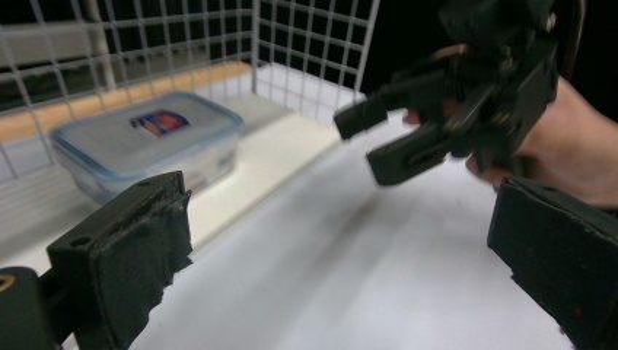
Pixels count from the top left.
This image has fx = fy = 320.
<question>Please report the distance between the lens and the spot at pixel (169, 253). Answer in inches.</question>
<answer>3.2</answer>
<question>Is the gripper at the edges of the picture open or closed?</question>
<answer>The gripper is open, with its jaws set wide apart.</answer>
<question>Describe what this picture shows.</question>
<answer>A gripper's dark jaws frame a white table with a clear lidded plastic container by a wire mesh fence, while a person's hand holds a black device on the right.</answer>
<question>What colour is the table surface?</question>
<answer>White</answer>
<question>How much farther than the spot at pixel (282, 185) is the spot at pixel (392, 130) from the camera, in inches?</question>
<answer>5.7</answer>
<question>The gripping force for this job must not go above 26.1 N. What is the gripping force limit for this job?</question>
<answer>The gripping force limit is 26.1 N.</answer>
<question>How much is the distance from the spot at pixel (321, 298) to the container at (149, 150), in inches?</question>
<answer>6.3</answer>
<question>Can you tell if the container at (149, 150) is more than 20 inches away from the camera?</question>
<answer>nope</answer>
